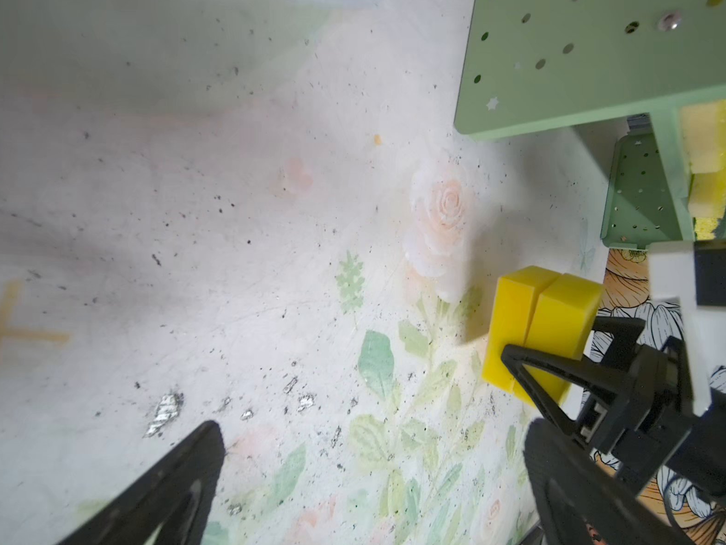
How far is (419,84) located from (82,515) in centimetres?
26.3

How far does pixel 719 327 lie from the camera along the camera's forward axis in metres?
0.165

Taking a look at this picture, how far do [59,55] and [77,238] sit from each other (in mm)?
55

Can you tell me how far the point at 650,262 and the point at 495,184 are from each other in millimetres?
139

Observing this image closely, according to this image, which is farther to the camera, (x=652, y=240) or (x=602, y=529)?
(x=652, y=240)

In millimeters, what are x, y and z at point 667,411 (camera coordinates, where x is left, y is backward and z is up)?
(-175, -173, -74)

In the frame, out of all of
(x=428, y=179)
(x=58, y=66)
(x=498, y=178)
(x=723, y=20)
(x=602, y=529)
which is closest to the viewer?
(x=602, y=529)

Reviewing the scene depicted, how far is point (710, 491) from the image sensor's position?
180 mm

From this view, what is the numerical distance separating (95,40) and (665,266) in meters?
0.284

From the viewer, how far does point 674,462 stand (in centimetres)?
18.8

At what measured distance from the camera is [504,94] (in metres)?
0.205

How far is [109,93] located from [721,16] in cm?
25.4

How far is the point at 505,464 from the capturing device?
0.392 meters

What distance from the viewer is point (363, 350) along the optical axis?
206mm

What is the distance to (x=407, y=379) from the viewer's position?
240mm

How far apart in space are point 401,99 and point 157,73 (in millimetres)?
134

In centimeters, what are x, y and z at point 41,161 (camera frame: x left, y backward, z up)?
(10.3, -10.4, 3.4)

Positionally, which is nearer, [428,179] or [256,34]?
[256,34]

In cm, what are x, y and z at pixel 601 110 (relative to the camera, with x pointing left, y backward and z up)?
(-13.1, -16.2, 8.3)

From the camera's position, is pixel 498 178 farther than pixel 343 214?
Yes

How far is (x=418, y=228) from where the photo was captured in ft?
0.741

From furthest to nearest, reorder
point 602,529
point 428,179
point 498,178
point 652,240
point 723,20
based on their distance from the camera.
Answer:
point 652,240 → point 498,178 → point 428,179 → point 723,20 → point 602,529

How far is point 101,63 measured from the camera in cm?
10.9
